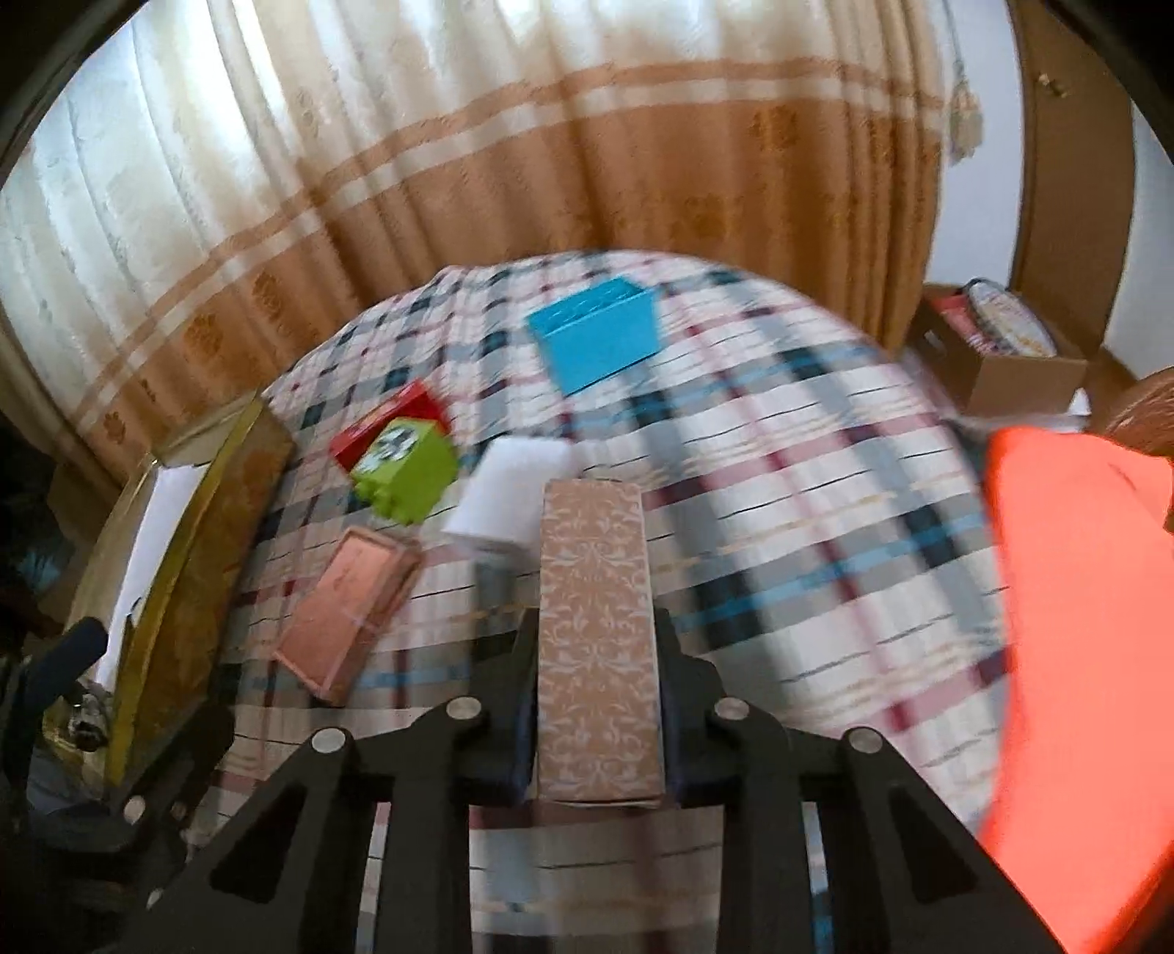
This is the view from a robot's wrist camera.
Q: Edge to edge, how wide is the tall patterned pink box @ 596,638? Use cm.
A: 2.4
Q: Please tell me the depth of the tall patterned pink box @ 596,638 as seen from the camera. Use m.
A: 0.090
